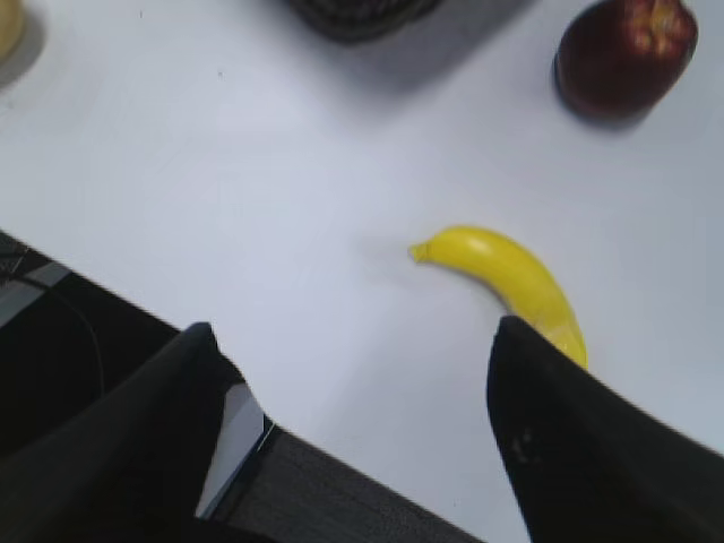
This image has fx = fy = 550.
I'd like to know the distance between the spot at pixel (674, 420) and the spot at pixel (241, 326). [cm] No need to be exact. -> 29 cm
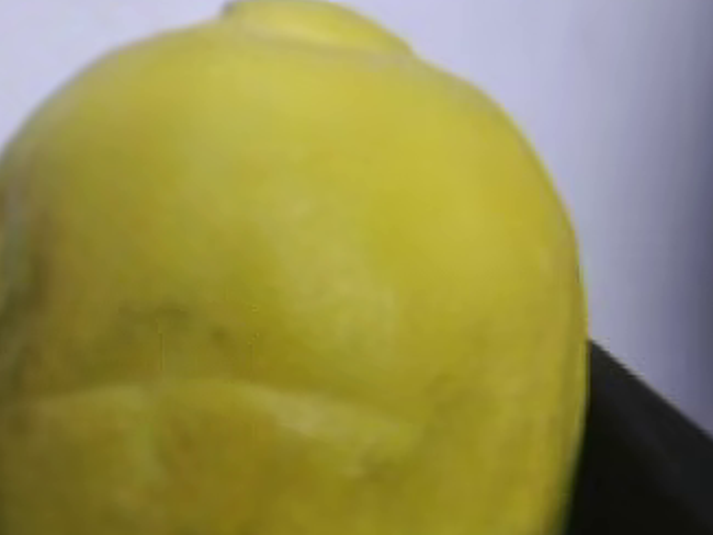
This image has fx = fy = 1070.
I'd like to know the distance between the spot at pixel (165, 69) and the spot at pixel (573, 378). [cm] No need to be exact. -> 4 cm
